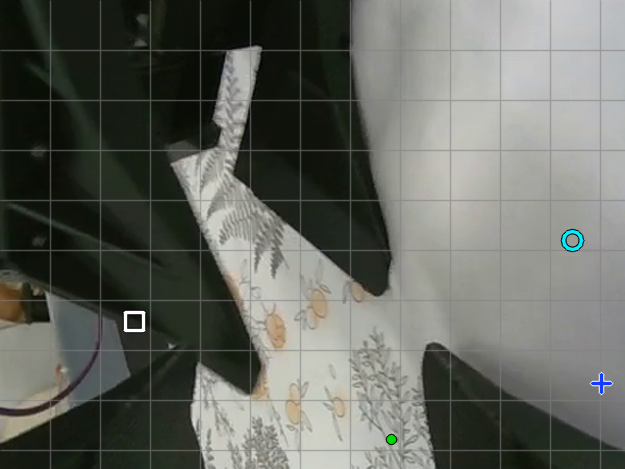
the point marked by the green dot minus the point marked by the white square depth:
5 centimeters
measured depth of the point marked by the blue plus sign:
14 centimeters
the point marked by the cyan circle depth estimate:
15 centimeters
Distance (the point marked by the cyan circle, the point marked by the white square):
12 centimeters
